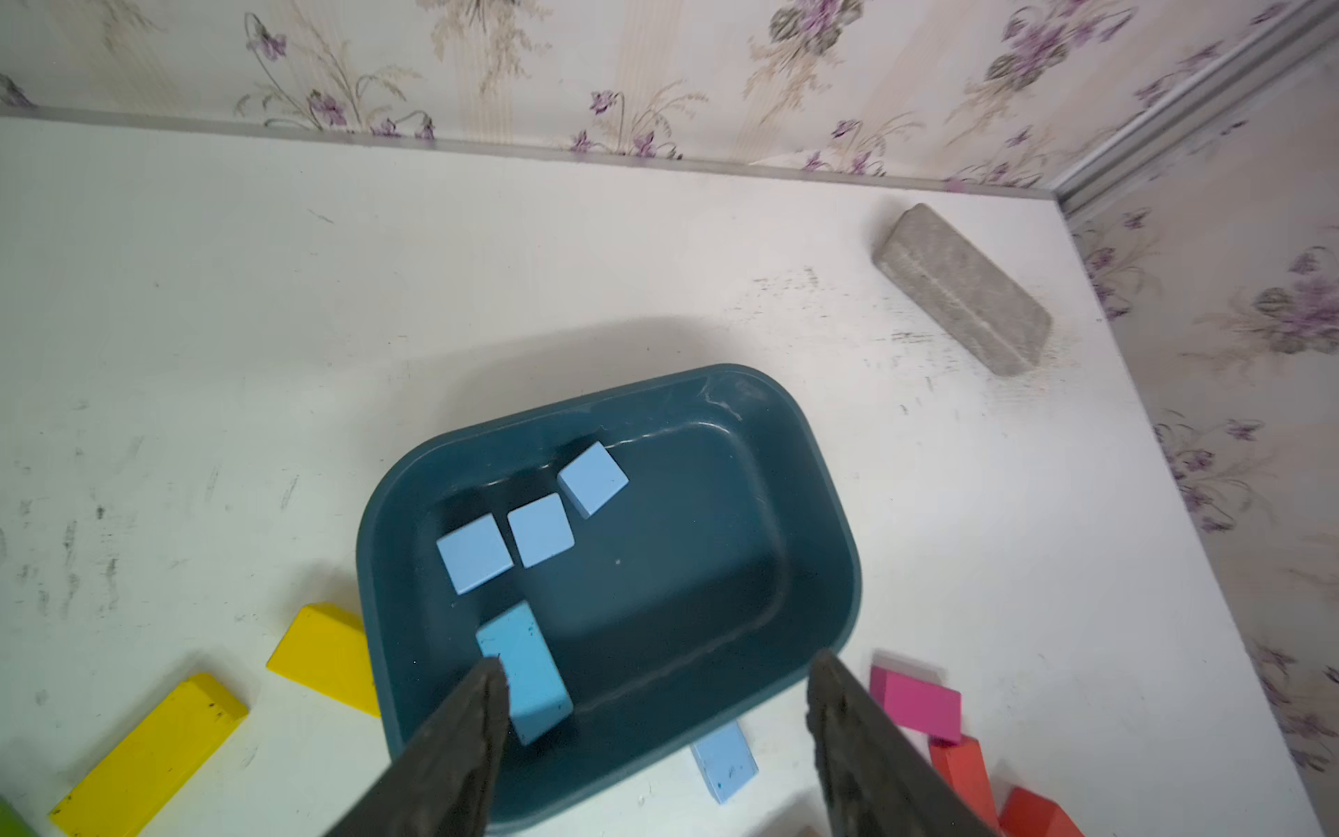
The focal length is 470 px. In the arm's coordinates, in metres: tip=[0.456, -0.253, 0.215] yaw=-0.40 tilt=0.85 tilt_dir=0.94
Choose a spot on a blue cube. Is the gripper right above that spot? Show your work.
Blue cube: at (476, 556)
Going straight down, the gripper lands at: (577, 624)
Gap right in the picture ≈ -0.057 m
Gap up in the picture ≈ 0.033 m
Picture right, in the arm's axes = (cos(yaw), sin(yaw)) = (cos(-0.40), sin(-0.40)) = (0.921, -0.389)
Picture up, in the arm's axes = (-sin(yaw), cos(yaw)) = (0.389, 0.921)
Move = gap right × picture right + gap up × picture up = -0.057 × (0.921, -0.389) + 0.033 × (0.389, 0.921) = (-0.040, 0.053) m
Goal = tip + move = (0.456, -0.253) + (-0.040, 0.053) = (0.416, -0.200) m
Distance to move = √((-0.040)² + 0.053²) = 0.066 m
Lined up (within 0.02 m)? 0.066 ≥ 0.02, so no
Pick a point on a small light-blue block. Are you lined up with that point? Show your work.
Small light-blue block: at (509, 637)
Going straight down, the gripper lands at: (577, 624)
Gap right in the picture ≈ -0.037 m
Gap up in the picture ≈ -0.003 m
Picture right, in the arm's axes = (cos(yaw), sin(yaw)) = (cos(-0.40), sin(-0.40)) = (0.921, -0.389)
Picture up, in the arm's axes = (-sin(yaw), cos(yaw)) = (0.389, 0.921)
Move = gap right × picture right + gap up × picture up = -0.037 × (0.921, -0.389) + (-0.003) × (0.389, 0.921) = (-0.035, 0.012) m
Goal = tip + move = (0.456, -0.253) + (-0.035, 0.012) = (0.421, -0.241) m
Distance to move = √((-0.035)² + 0.012²) = 0.037 m
Lined up (within 0.02 m)? 0.037 ≥ 0.02, so no
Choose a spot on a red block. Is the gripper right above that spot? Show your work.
Red block: at (959, 762)
Going straight down, the gripper lands at: (577, 624)
Gap right in the picture ≈ 0.248 m
Gap up in the picture ≈ -0.081 m
Picture right, in the arm's axes = (cos(yaw), sin(yaw)) = (cos(-0.40), sin(-0.40)) = (0.921, -0.389)
Picture up, in the arm's axes = (-sin(yaw), cos(yaw)) = (0.389, 0.921)
Move = gap right × picture right + gap up × picture up = 0.248 × (0.921, -0.389) + (-0.081) × (0.389, 0.921) = (0.197, -0.171) m
Goal = tip + move = (0.456, -0.253) + (0.197, -0.171) = (0.653, -0.424) m
Distance to move = √(0.197² + (-0.171)²) = 0.261 m
Lined up (within 0.02 m)? 0.261 ≥ 0.02, so no
